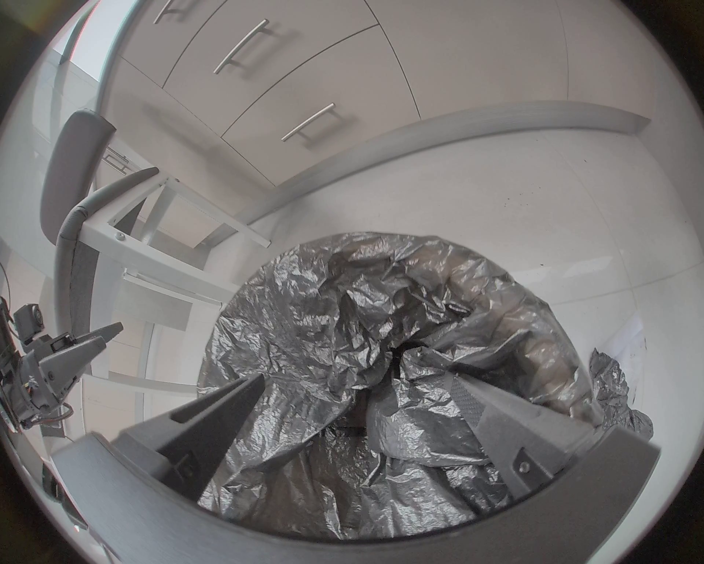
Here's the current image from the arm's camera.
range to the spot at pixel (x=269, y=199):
66.7 cm
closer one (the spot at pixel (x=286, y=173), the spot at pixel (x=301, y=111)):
the spot at pixel (x=301, y=111)
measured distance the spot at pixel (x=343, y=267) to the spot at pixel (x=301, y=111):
45.7 cm
